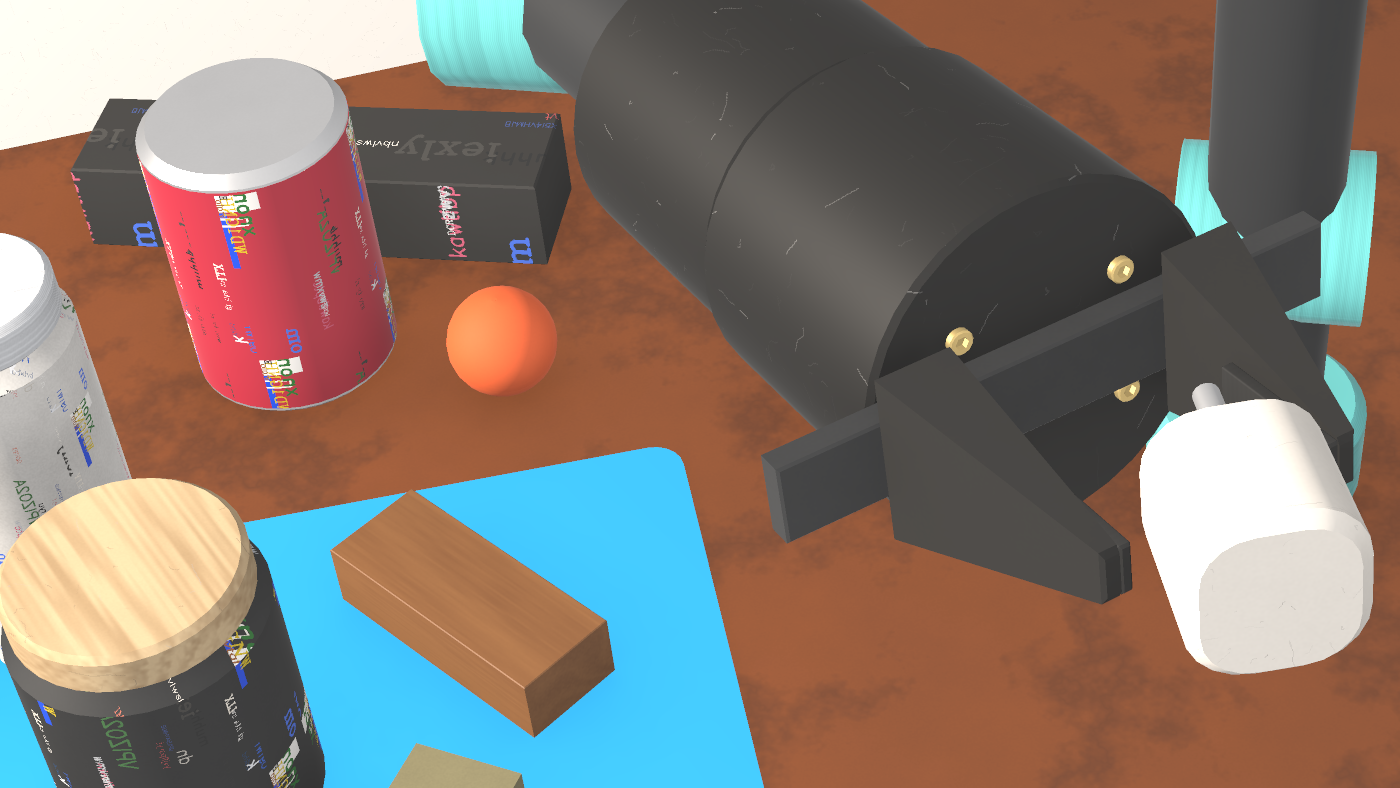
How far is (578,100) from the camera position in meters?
0.535

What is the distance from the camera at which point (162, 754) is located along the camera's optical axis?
0.733 m

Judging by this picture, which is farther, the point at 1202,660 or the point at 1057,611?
the point at 1057,611

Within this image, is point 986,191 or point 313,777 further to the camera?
point 313,777

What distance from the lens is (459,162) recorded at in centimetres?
97.5

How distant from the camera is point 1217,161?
768 mm

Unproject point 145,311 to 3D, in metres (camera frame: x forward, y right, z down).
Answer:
(0.987, -0.213, -0.032)

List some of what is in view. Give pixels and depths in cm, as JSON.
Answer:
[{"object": "plug", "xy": [1255, 535], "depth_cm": 39.4}, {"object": "ball", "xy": [501, 341], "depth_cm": 90.7}]

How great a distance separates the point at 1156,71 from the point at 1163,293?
60.5cm

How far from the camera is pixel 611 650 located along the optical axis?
827mm

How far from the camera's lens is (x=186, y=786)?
74.5 centimetres

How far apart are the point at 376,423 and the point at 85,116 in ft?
1.013

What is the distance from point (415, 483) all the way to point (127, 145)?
20.1 cm

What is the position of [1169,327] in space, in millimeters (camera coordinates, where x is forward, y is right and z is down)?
(460, 84, -12)

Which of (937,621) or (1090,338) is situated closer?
(1090,338)

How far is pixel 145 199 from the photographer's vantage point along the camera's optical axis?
998 millimetres

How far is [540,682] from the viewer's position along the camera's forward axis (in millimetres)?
805

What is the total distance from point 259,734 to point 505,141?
307mm
